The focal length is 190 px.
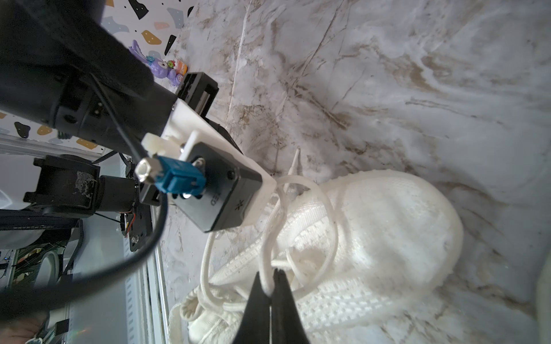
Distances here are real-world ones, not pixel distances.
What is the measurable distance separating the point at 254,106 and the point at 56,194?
314 mm

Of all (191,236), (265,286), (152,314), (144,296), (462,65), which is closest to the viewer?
(265,286)

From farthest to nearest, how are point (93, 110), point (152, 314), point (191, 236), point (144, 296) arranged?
point (144, 296) > point (152, 314) > point (191, 236) > point (93, 110)

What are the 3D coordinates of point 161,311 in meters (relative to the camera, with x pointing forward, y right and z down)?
(0.290, -0.165, 0.197)

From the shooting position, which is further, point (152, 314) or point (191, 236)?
point (152, 314)

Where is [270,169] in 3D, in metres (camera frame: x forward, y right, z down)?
(0.216, -0.001, -0.001)

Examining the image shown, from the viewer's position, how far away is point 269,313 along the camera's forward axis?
0.225ft

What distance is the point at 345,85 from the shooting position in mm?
181

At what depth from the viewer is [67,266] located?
0.613 metres

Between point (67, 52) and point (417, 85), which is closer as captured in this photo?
point (67, 52)

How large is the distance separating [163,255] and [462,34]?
42.0cm

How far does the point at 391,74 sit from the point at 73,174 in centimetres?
44.3

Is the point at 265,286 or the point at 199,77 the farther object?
the point at 199,77

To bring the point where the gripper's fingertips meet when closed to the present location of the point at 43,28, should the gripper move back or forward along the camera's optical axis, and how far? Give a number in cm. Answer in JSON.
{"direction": "back", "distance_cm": 1.9}

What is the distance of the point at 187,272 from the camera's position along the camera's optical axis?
0.271m

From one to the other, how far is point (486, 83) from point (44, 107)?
262 millimetres

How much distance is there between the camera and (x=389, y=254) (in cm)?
11.2

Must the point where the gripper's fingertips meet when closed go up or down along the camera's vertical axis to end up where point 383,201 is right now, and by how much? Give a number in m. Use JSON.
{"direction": "up", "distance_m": 0.033}

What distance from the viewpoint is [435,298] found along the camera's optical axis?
4.78 inches

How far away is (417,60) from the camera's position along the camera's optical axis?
0.150 metres

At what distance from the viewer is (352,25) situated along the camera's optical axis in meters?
0.187

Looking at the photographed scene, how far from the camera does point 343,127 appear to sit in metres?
0.175

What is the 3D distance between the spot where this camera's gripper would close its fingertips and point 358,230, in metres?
0.065

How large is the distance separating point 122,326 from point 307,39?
1.720 feet

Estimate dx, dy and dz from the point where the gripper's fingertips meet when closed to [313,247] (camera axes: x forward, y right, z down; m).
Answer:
(0.041, 0.029, 0.000)

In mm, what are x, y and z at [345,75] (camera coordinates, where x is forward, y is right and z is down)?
(183, 70, -84)
